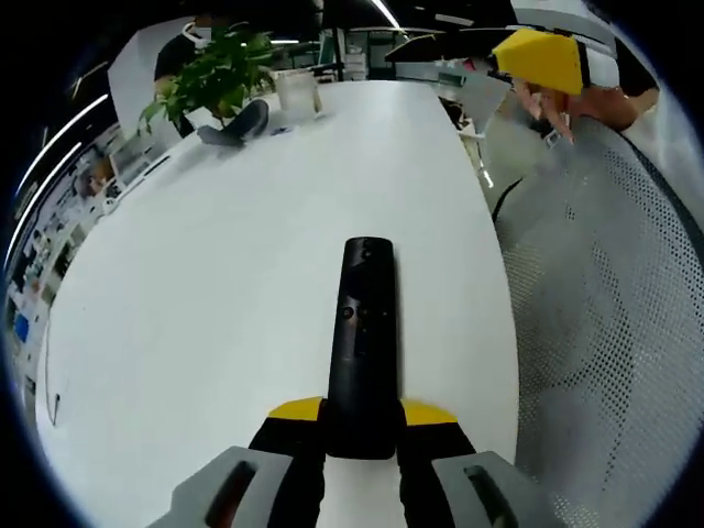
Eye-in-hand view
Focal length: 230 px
How far from the broad white table at (220, 297) is the spot at pixel (224, 239)?
The broad white table at (220, 297) lies at a distance from the spot at pixel (224, 239) of about 0.078 metres.
Seen from the camera, which is farther off, the broad white table at (220, 297) or the long black plastic remote control at (360, 352)?
Of the broad white table at (220, 297) and the long black plastic remote control at (360, 352), the one sitting further away is the broad white table.
Which of these is closer to the viewer: the spot at pixel (224, 239) or the spot at pixel (409, 88)?
Between the spot at pixel (224, 239) and the spot at pixel (409, 88), the one that comes first in depth is the spot at pixel (224, 239).
